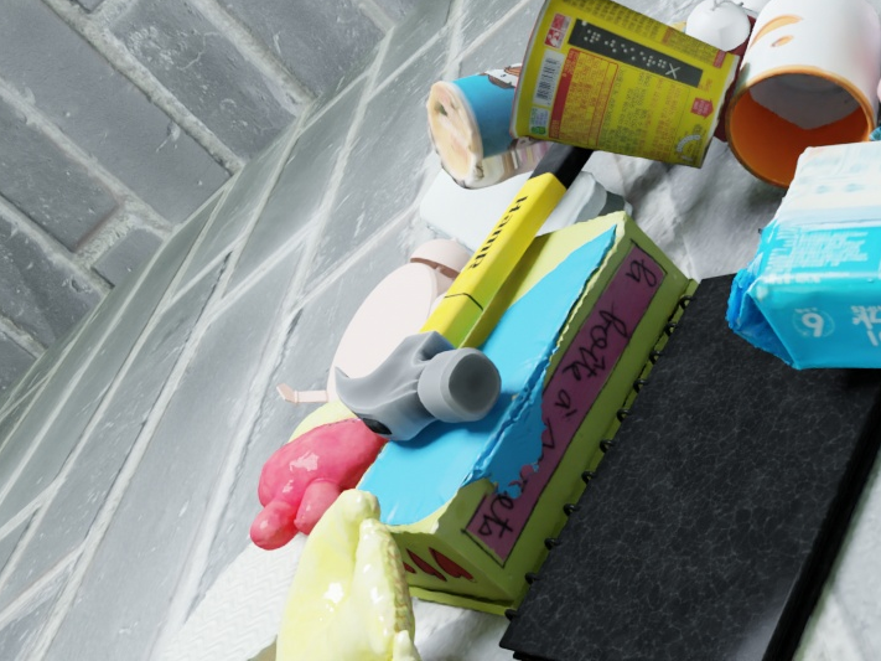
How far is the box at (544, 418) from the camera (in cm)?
64.5
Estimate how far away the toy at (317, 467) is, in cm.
69.0
